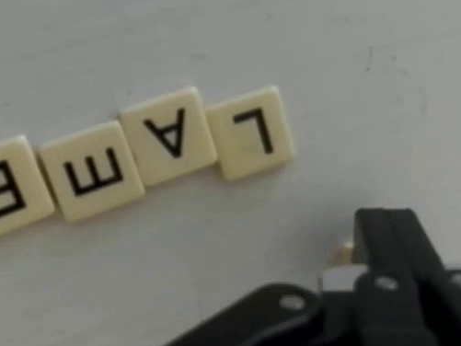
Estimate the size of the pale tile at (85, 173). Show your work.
Actual size: about 1.9 cm
Opposite edges: (51, 186), (132, 157)
Size in pixels = sqrt((132 - 51)^2 + (186 - 157)^2) = 86 px
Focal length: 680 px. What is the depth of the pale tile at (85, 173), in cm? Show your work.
Distance = focal length * actual size / size in pixels = 680 * 1.9 / 86 = 15.0 cm
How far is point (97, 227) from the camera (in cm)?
15.6
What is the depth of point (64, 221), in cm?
15.3
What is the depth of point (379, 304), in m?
0.121
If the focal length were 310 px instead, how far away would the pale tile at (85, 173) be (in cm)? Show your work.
Distance = focal length * actual size / size in pixels = 310 * 1.9 / 86 = 6.8 cm
